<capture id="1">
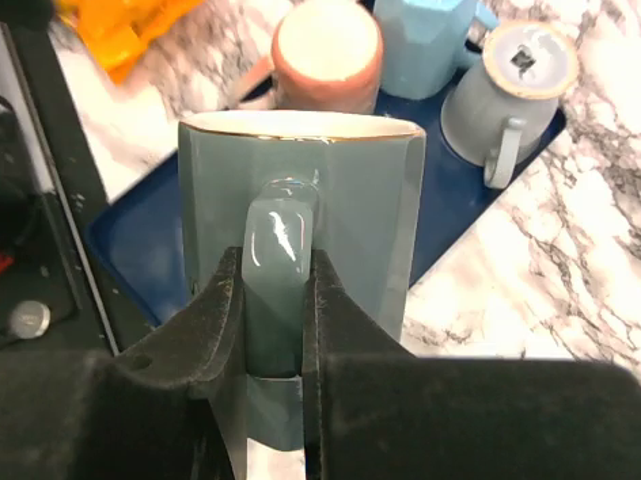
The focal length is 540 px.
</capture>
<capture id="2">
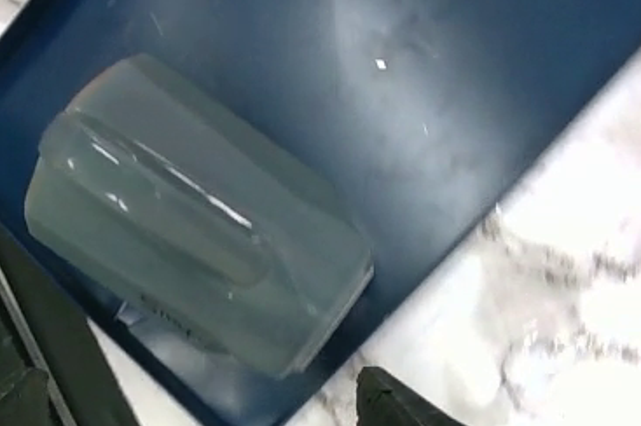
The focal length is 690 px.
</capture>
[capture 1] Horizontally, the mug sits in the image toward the right.
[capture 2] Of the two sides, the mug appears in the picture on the left.
